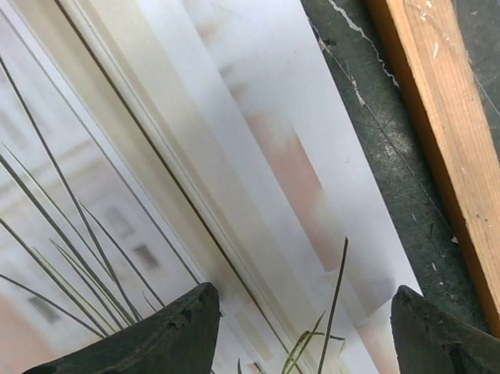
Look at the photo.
The along-axis distance from the fingertips to the brown backing board @ <415, 22> works out to 4 centimeters.
The side of the gripper that the brown backing board @ <415, 22> is on is the right.
